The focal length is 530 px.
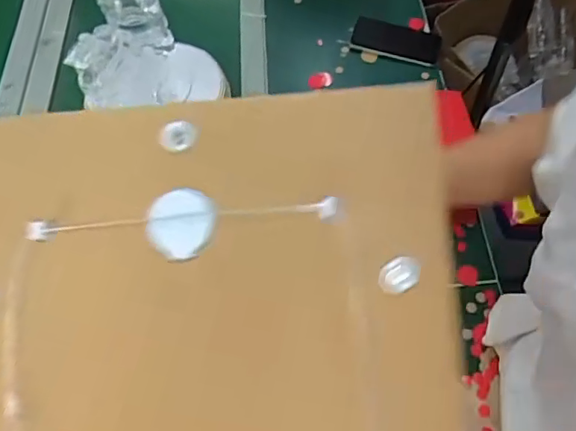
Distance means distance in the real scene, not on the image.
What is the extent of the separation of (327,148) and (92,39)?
0.659 metres

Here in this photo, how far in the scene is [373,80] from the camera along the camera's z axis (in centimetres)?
91.5

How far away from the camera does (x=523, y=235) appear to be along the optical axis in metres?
0.825

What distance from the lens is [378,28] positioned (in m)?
0.895

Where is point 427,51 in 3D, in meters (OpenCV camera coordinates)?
(0.244, -0.287, 0.876)

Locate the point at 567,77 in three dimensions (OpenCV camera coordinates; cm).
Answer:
(45.1, -22.2, 78.6)

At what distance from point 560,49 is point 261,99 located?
1.382m

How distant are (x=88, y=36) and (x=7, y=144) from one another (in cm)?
60.6

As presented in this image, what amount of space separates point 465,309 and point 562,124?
0.353 metres

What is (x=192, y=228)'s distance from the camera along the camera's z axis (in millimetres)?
229

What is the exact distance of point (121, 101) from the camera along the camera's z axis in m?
0.837

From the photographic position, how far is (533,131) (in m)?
0.395

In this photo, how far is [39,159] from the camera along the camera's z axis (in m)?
0.251

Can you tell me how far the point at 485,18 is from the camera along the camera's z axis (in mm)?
1330

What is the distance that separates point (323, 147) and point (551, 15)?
1310 millimetres

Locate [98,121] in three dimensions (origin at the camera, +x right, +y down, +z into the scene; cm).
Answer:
(-8.1, -4.2, 24.1)

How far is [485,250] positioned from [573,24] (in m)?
1.018

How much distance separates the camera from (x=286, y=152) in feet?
0.813
